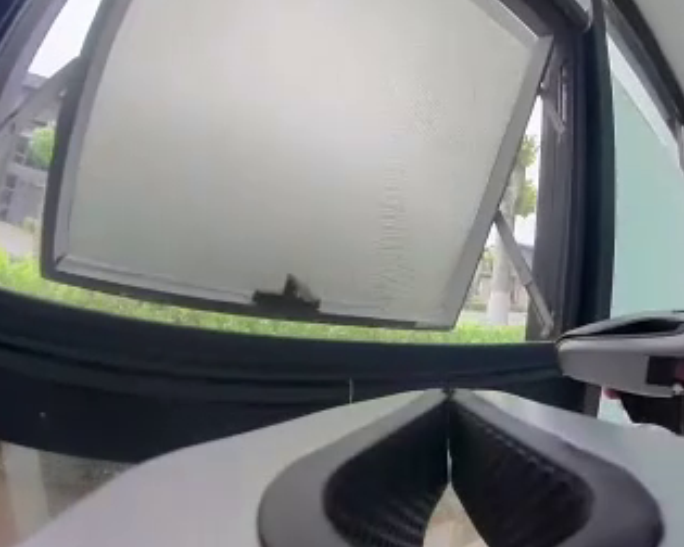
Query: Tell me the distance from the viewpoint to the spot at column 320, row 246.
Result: The spot at column 320, row 246 sits about 0.634 meters away.
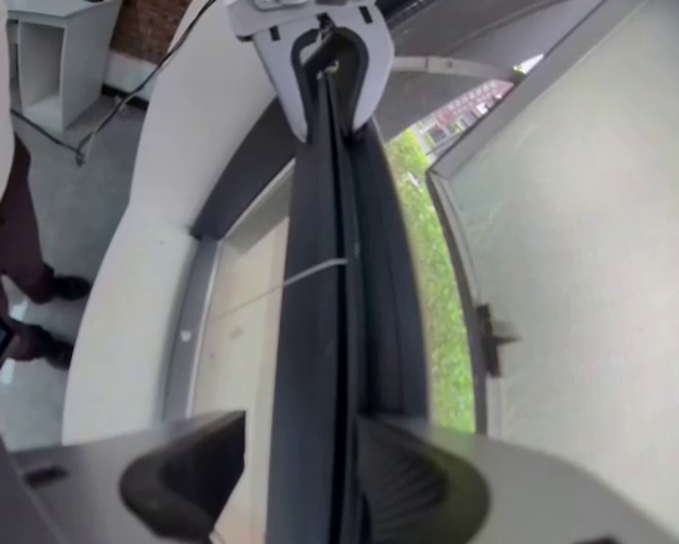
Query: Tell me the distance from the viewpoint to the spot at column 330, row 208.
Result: The spot at column 330, row 208 sits about 0.139 meters away.
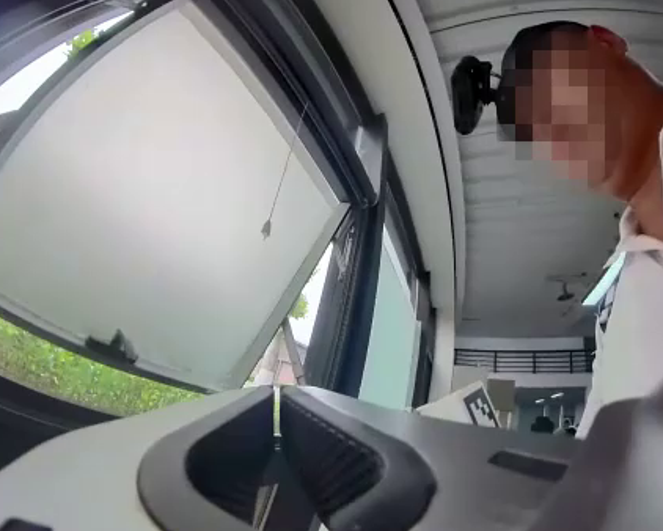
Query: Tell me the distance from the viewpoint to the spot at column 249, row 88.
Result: The spot at column 249, row 88 sits about 0.512 meters away.
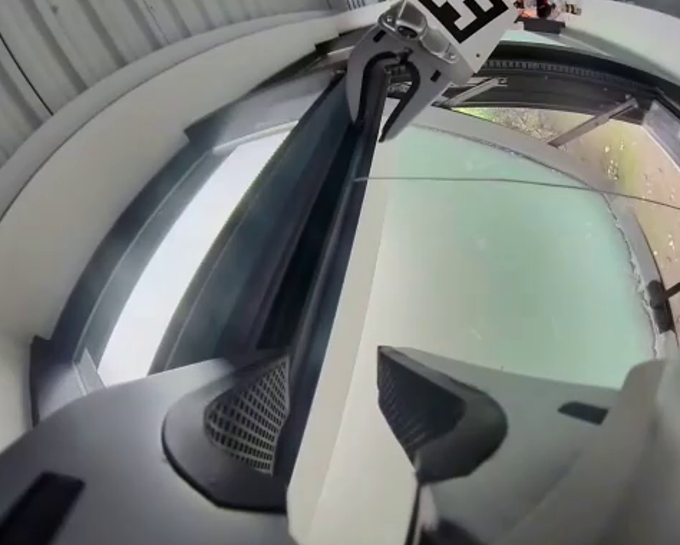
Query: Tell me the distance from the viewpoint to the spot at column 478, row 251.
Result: The spot at column 478, row 251 sits about 0.292 meters away.
